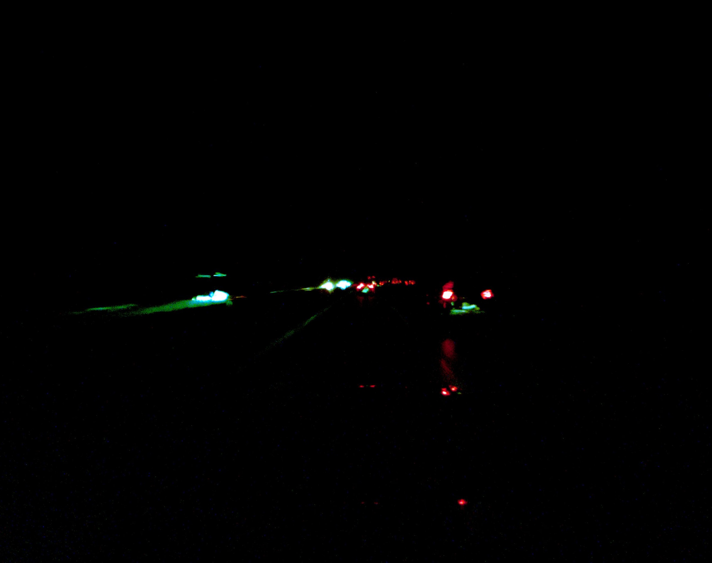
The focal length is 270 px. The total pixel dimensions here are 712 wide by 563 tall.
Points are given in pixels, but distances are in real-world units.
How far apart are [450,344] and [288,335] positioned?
15.0 feet

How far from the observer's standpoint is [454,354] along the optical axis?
572cm

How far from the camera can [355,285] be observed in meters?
28.9

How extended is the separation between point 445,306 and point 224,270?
2995 centimetres

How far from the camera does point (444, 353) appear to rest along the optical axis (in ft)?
19.1

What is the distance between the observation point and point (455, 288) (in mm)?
8443

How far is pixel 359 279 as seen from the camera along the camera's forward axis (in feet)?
94.6

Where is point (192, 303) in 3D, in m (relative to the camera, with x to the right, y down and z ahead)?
(-5.18, 0.73, 8.22)

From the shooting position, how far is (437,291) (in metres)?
10.7

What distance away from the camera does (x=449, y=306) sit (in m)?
8.45

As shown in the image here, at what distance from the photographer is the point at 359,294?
28.9 m

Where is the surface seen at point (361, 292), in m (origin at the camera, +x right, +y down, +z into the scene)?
(0.00, 1.38, 28.91)

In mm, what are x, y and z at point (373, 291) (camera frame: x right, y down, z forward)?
(1336, 1207, 28906)

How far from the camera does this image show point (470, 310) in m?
8.14
